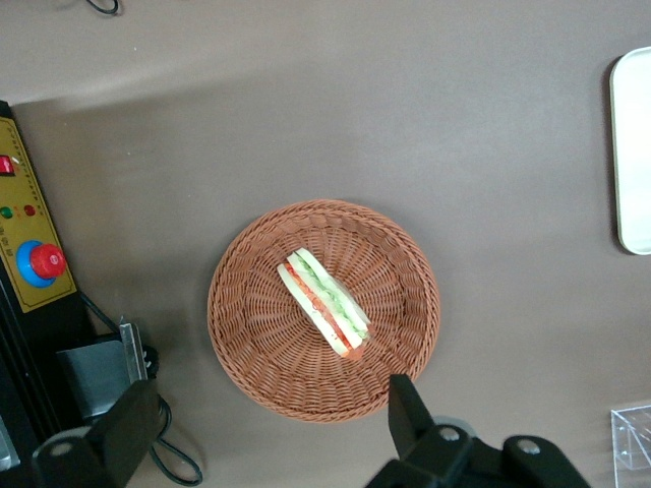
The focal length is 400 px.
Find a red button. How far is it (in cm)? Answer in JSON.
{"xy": [40, 264], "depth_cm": 47.0}
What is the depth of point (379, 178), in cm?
52.4
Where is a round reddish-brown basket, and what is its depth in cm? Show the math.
Pixel: (254, 345)
Edge pixels: (237, 384), (408, 235)
Size in pixels = sqrt((408 - 237)**2 + (384 - 235)**2) = 227 px
Real size ~ 29.2 cm
Depth = focal length * real size / size in pixels = 400 * 29.2 / 227 = 51.5 cm
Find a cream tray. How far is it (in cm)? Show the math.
Pixel: (632, 153)
Edge pixels: (630, 52), (630, 252)
Size in pixels = 252 - 52 = 200 px
Real size ~ 25.9 cm
Depth = focal length * real size / size in pixels = 400 * 25.9 / 200 = 51.8 cm
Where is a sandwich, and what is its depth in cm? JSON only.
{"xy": [323, 302], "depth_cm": 45.4}
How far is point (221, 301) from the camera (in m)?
0.496
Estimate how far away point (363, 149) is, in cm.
51.8
